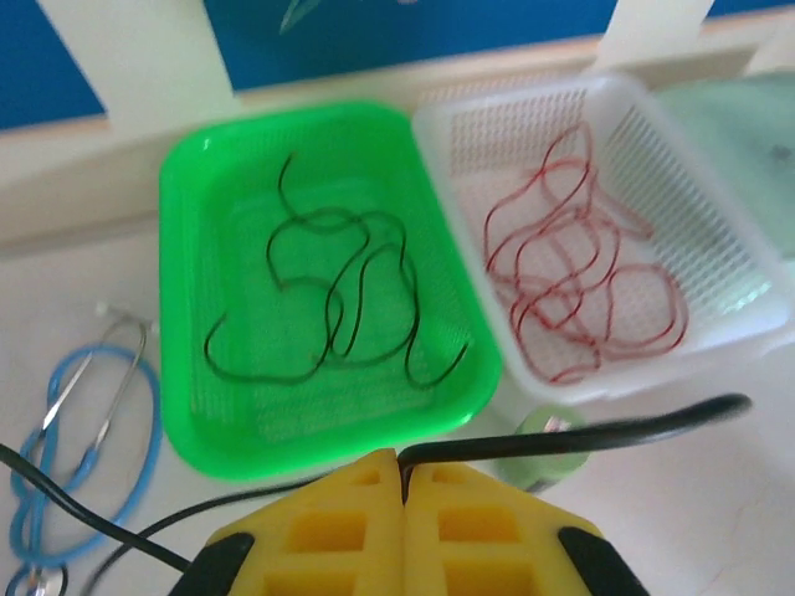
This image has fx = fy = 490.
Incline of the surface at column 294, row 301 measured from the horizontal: 1°
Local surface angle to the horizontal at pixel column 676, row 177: 78°
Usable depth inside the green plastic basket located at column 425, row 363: 9.3 centimetres
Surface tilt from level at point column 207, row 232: 80°
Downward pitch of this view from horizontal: 60°
